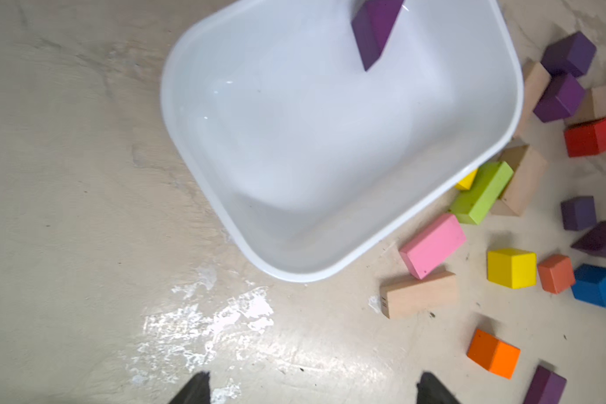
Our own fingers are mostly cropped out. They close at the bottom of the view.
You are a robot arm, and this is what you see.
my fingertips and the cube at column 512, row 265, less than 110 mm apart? no
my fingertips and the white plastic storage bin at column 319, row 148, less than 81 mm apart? no
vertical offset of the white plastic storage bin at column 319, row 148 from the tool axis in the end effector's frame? 25 mm up
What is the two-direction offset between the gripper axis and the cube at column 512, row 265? 185 mm right and 74 mm down
